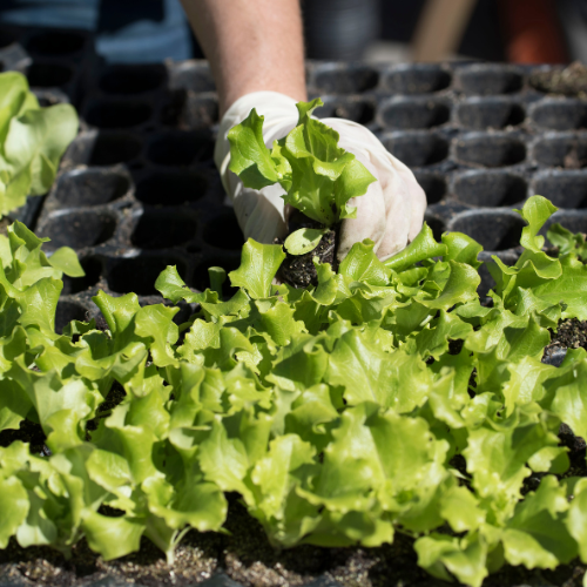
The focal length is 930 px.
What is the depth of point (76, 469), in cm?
38.9
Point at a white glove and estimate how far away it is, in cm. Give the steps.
Position in the image: (373, 209)
Edges: (216, 141), (423, 218)
Span in the image = √((423 − 216)² + (218 − 141)²) = 221 px
Actual span ≈ 12.4 cm
Distance from the camera = focal length × actual span ÷ span in the image = 930 × 12.4 ÷ 221 = 52.2 cm
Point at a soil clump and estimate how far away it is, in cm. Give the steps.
Position in the image: (305, 262)
Edges: (296, 287), (318, 222)
Span in the image = √((318 − 296)² + (287 − 222)²) = 69 px
Actual span ≈ 3.6 cm
Distance from the camera = focal length × actual span ÷ span in the image = 930 × 3.6 ÷ 69 = 48.5 cm
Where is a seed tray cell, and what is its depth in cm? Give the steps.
Position in the image: (143, 271)
Edges: (106, 278), (190, 262)
Span in the image = √((190 − 106)² + (278 − 262)²) = 86 px
Actual span ≈ 5.4 cm
Distance from the camera = focal length × actual span ÷ span in the image = 930 × 5.4 ÷ 86 = 58.4 cm
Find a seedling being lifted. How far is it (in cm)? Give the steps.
Position in the image: (303, 184)
Edges: (254, 109), (334, 264)
Span in the image = √((334 − 254)² + (264 − 109)²) = 174 px
Actual span ≈ 8.5 cm
Distance from the camera = focal length × actual span ÷ span in the image = 930 × 8.5 ÷ 174 = 45.4 cm
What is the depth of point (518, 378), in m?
0.42
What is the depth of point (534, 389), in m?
0.42
